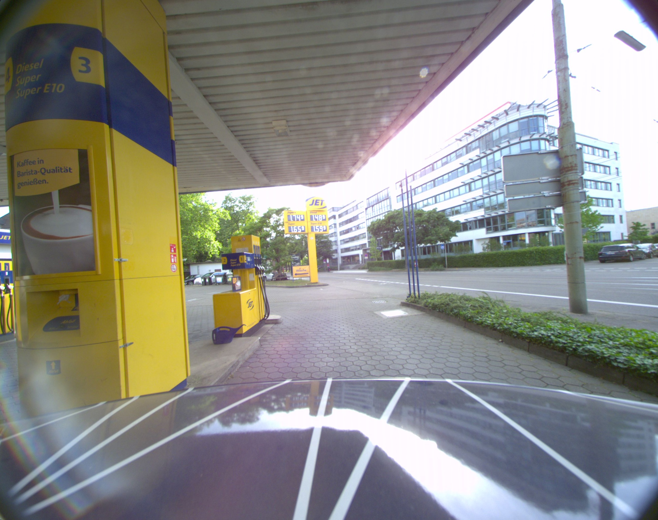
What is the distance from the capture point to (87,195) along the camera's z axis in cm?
182

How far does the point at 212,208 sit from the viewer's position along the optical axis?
37.1 m

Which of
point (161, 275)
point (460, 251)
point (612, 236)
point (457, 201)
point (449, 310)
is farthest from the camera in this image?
point (612, 236)

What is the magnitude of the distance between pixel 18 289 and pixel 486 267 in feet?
109

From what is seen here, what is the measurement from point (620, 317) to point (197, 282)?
32798mm

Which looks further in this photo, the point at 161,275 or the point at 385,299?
the point at 385,299

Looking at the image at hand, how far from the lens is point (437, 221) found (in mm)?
30972

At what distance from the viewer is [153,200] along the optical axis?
8.11 feet

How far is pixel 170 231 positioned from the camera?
2694 mm

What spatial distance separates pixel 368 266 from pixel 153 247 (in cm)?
5106

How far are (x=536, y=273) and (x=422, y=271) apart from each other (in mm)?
14030

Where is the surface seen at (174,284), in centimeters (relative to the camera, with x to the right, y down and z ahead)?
(-177, 25, 262)

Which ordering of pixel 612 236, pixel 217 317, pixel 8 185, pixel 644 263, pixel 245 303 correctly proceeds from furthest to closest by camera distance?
pixel 612 236, pixel 644 263, pixel 245 303, pixel 217 317, pixel 8 185

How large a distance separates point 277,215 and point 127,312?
26.9 meters

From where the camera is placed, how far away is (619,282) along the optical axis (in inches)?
438

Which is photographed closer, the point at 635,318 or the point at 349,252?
the point at 635,318

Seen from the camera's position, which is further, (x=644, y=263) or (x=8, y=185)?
(x=644, y=263)

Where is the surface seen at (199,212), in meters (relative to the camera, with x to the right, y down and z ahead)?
(-24.56, -9.42, 43.49)

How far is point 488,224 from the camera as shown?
36608mm

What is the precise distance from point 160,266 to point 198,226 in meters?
37.8

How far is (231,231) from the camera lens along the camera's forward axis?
62.8 metres

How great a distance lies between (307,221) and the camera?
2081 cm

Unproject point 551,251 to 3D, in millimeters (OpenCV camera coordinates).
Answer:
(22459, -1091, 23480)
